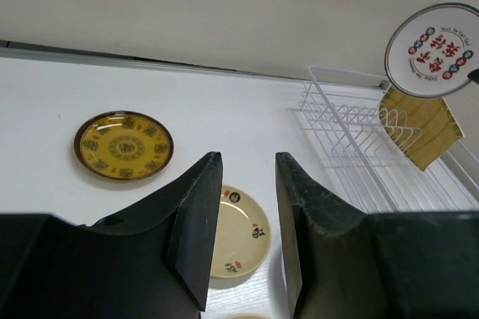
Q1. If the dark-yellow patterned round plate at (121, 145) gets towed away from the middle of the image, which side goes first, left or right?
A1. Left.

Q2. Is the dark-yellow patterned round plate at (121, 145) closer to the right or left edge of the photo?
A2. Left.

